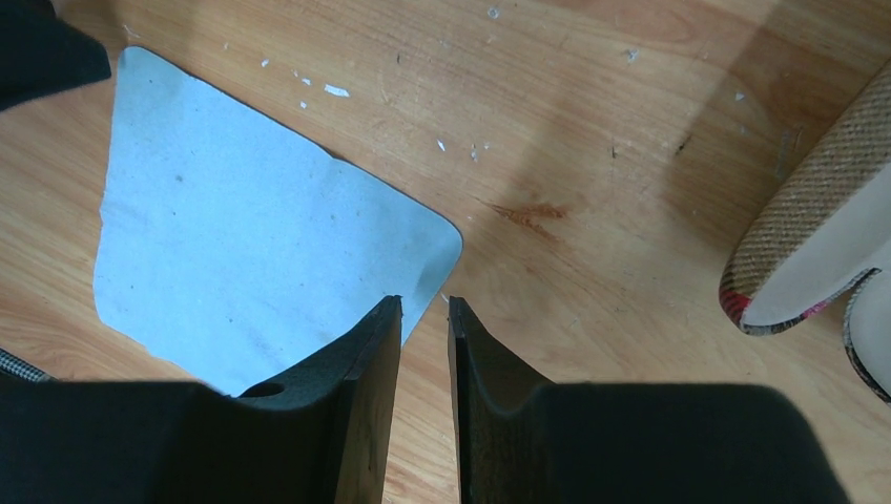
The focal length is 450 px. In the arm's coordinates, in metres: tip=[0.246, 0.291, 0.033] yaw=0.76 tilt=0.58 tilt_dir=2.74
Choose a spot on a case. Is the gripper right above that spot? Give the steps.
Case: at (809, 221)
Spot straight below the gripper: (435, 289)
Error right in the image ~ 0.084 m
Error up in the image ~ 0.047 m
Image right, in the arm's axes = (cos(yaw), sin(yaw)) = (cos(0.76), sin(0.76)) = (0.725, 0.689)
Image up, in the arm's axes = (-sin(yaw), cos(yaw)) = (-0.689, 0.725)
Move = error right * image right + error up * image up = 0.084 * (0.725, 0.689) + 0.047 * (-0.689, 0.725) = (0.029, 0.092) m
Target = tip + move = (0.246, 0.291) + (0.029, 0.092) = (0.275, 0.383) m
Distance to move = sqrt(0.029**2 + 0.092**2) = 0.096 m
Lined up (within 0.02 m)? 0.096 >= 0.02, so no
